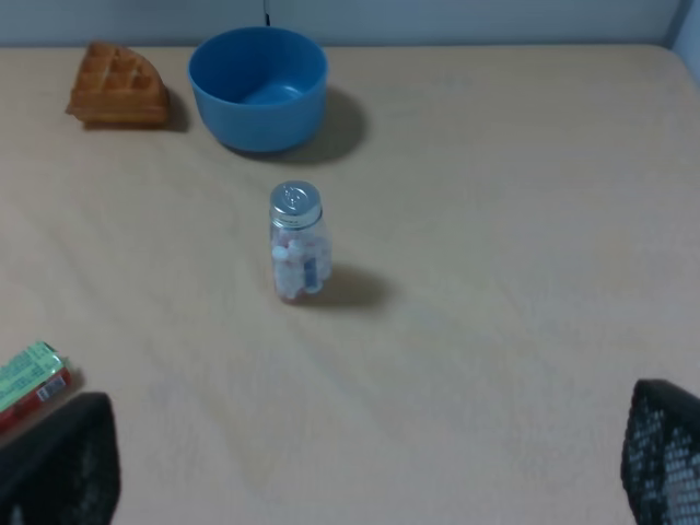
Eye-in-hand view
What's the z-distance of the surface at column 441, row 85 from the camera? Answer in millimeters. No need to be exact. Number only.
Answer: 629
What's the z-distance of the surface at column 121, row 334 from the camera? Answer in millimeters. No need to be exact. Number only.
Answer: 443
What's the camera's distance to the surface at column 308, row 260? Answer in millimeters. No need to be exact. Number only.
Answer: 435
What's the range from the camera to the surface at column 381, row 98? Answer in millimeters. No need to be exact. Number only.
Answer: 614
